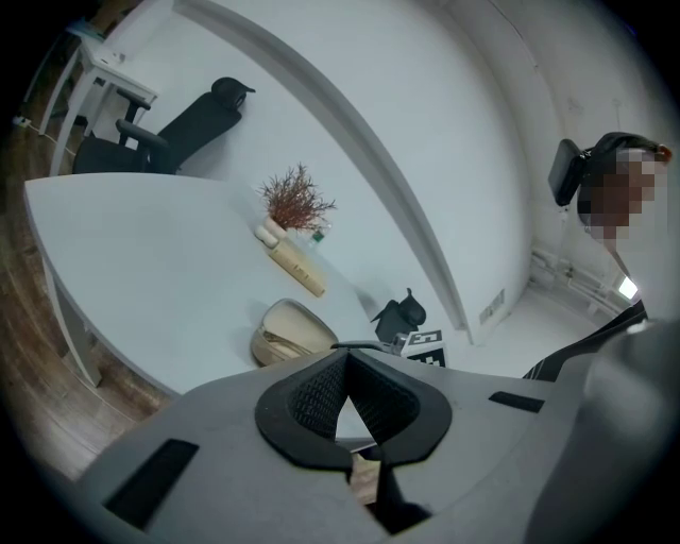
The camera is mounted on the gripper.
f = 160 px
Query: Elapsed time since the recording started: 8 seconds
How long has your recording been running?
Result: 8 seconds
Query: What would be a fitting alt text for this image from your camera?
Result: A fisheye view past a grey gripper shows a white table holding a cream container, a yellowish box and a reddish dried plant in a white room.
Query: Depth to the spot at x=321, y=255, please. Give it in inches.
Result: Depth: 42.5 in.
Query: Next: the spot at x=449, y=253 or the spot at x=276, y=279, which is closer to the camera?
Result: The spot at x=276, y=279 is nearer.
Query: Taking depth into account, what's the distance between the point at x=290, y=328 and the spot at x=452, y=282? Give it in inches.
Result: My estimate is 61.5 in.
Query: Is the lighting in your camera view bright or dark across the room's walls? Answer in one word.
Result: Bright
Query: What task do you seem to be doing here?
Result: The gripper is held near a cream container on the table, perhaps to handle it, but the exact task isn't clear.
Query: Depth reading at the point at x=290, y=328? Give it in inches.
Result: I'd say 10.6 in.
